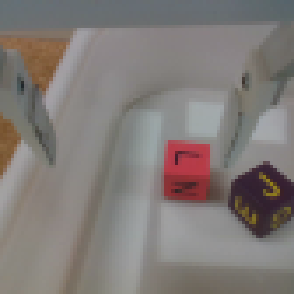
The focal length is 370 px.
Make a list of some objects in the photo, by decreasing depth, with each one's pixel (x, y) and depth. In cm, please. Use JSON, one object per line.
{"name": "white plastic tray", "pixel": [96, 222], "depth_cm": 29.3}
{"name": "red letter cube", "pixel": [187, 169], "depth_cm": 28.1}
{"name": "dark purple letter cube", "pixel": [264, 197], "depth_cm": 26.1}

